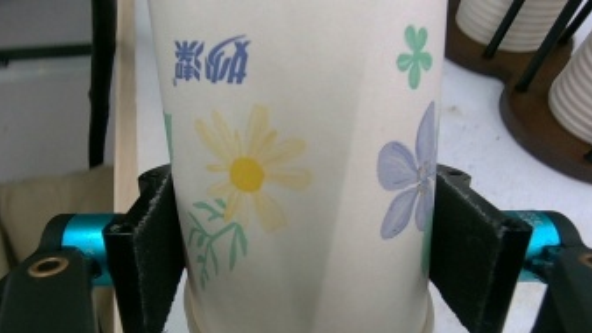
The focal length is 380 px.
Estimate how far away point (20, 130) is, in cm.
120.0
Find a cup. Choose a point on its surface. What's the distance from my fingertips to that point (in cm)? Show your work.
Where the fingertips would meet: pixel (299, 232), depth: about 11.2 cm
Cup: pixel (298, 81), depth: about 6.7 cm
Ahead = object depth - fingertip depth = 6.7 - 11.2 = -4.5 cm
Right of the fingertips: about -0.4 cm
Down from the fingertips: about -2.9 cm
Distance = sqrt(ahead^2 + right^2 + down^2) = sqrt((-4.5)^2 + (-0.4)^2 + (-2.9)^2) = 5.4 cm
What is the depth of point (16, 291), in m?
0.06
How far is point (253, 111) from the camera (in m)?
0.07
